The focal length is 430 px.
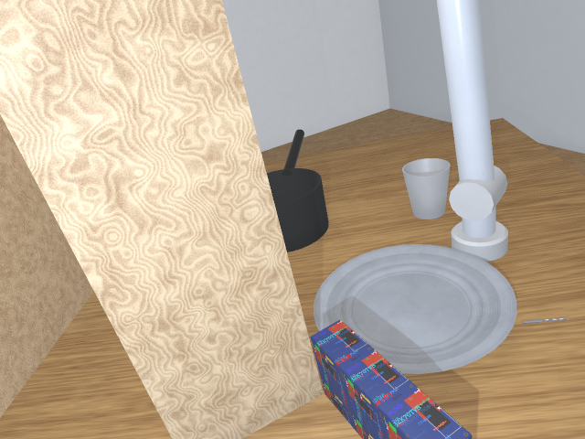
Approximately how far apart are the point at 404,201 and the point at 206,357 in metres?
0.562

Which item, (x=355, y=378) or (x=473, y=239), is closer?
(x=355, y=378)

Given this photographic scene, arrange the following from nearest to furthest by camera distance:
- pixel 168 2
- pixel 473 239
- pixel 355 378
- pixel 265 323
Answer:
pixel 168 2 → pixel 355 378 → pixel 265 323 → pixel 473 239

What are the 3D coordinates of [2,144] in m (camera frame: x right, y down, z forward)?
(-0.568, -0.148, 0.840)

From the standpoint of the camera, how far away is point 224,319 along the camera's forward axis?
0.397 metres

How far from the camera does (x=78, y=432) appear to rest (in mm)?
514

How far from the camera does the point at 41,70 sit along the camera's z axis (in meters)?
0.274

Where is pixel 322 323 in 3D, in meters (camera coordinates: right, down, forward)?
(0.039, 0.136, 0.564)

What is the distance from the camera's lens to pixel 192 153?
0.332 metres

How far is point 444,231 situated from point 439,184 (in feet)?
0.266

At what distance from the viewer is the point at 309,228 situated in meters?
0.766

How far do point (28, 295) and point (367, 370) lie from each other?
743mm

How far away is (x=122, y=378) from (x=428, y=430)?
42.0 cm

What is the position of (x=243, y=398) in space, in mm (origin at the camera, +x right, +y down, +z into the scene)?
(-50, 183, 440)

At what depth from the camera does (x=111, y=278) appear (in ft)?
1.113

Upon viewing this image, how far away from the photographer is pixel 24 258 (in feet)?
2.783

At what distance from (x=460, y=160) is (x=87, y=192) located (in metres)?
0.476

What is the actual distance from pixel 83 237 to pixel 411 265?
47.3 cm

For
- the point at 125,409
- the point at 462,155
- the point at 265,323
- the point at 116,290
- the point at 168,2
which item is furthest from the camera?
the point at 462,155

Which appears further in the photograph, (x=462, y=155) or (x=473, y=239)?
(x=473, y=239)

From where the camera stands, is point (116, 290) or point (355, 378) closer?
point (116, 290)

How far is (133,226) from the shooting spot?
333 mm

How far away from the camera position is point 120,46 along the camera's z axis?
0.287 metres
